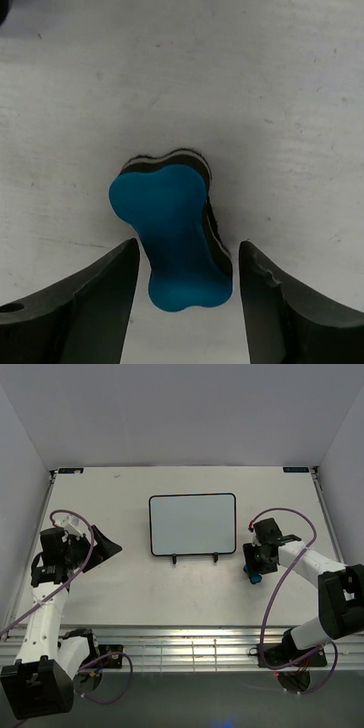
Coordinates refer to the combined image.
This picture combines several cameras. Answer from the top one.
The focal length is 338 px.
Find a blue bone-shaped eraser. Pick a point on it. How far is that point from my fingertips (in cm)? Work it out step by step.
Where the fingertips would meet: pixel (187, 248), depth: about 14.9 cm
Blue bone-shaped eraser: pixel (171, 224), depth: about 13.4 cm
Ahead = object depth - fingertip depth = 13.4 - 14.9 = -1.5 cm
Right of the fingertips: about -0.6 cm
Down from the fingertips: about -1.1 cm
Total distance = sqrt(ahead^2 + right^2 + down^2) = sqrt((-1.5)^2 + (-0.6)^2 + (-1.1)^2) = 2.0 cm
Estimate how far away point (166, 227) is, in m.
0.134
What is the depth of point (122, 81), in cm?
12.8
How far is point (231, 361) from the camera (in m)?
0.209
